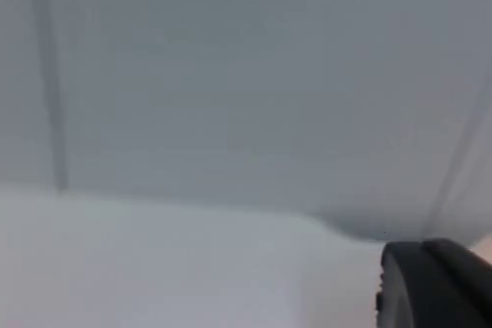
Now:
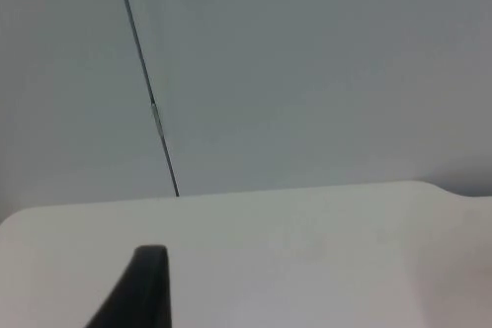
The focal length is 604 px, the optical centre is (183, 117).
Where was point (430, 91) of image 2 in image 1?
[328, 120]
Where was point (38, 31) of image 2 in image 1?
out of view
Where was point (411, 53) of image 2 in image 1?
[318, 77]
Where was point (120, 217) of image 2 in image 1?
out of view
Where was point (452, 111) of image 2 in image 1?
[345, 145]
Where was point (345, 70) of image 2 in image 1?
[253, 82]
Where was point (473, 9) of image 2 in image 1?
[383, 42]
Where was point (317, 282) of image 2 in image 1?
[188, 299]
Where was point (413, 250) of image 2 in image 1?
[287, 280]
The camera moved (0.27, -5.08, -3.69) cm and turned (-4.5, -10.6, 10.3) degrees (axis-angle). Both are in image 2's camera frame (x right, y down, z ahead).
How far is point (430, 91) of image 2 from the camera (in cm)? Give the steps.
In image 1: (328, 120)
Lens distortion: small
Without the rotation = (328, 120) rotated by (4.5, 10.6, -10.3) degrees = (447, 33)
Shift in y = 33 - 91 = -58 px
Pixels from centre = 33 - 117 = -84 px
Depth = (focal length * move down - pixels from centre * move ahead) / shift = (604 * (-5.08) - (-84) * (-3.69)) / (-58) = (-3068.32 - 309.96) / (-58) = -3378.28 / (-58) = 58.2 cm
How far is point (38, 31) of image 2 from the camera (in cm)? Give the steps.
In image 1: out of view, so can't triangulate
Depth ~ 53.8 cm
